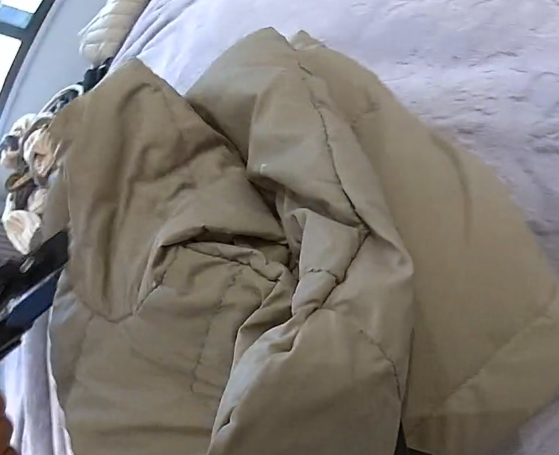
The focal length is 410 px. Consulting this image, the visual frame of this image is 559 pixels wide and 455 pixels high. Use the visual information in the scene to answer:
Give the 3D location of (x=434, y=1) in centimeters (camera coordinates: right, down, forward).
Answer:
(10.1, -17.2, 25.1)

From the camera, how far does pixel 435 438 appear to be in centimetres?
12.0

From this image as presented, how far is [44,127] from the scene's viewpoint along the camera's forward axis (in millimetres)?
904

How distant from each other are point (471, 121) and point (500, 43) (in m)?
0.058

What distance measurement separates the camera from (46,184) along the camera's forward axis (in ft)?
2.921

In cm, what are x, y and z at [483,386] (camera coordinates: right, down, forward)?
(6.9, 5.3, 11.9)

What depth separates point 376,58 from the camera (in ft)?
0.912

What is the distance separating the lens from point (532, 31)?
0.603 feet

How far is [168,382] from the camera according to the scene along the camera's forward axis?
0.153m

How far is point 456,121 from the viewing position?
0.695 ft

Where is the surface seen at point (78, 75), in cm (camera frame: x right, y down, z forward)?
(-89.7, -70.4, 155.6)

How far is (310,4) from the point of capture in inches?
14.59

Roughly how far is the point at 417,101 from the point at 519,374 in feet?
0.588

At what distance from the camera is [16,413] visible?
36.56 inches
